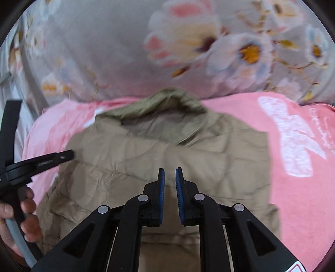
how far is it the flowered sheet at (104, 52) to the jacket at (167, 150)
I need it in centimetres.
~30.7 centimeters
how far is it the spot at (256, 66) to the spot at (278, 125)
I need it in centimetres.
~17.2 centimeters
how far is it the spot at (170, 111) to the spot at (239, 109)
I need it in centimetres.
~19.1 centimeters
